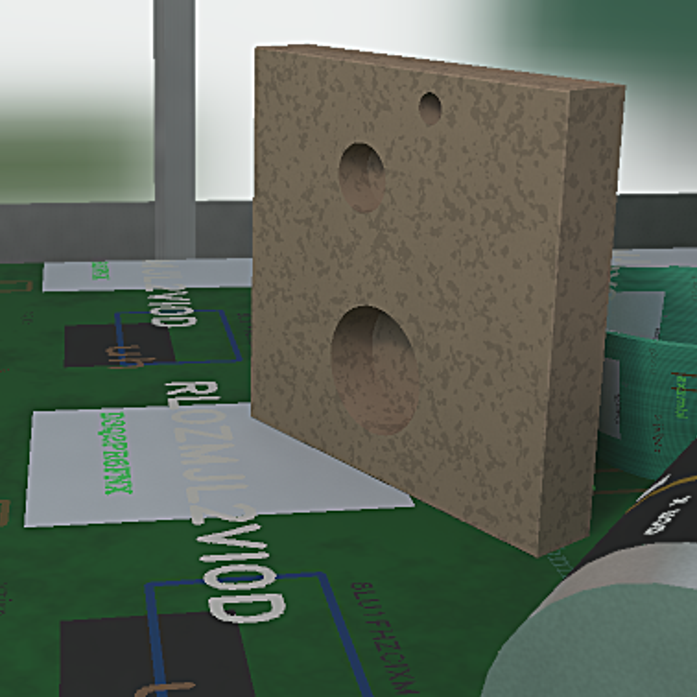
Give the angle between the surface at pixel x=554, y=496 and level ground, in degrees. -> 90°
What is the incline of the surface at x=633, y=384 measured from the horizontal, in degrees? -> 69°
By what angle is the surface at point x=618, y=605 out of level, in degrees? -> 90°
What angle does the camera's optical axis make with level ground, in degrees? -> 18°
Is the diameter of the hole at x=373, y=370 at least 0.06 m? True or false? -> false
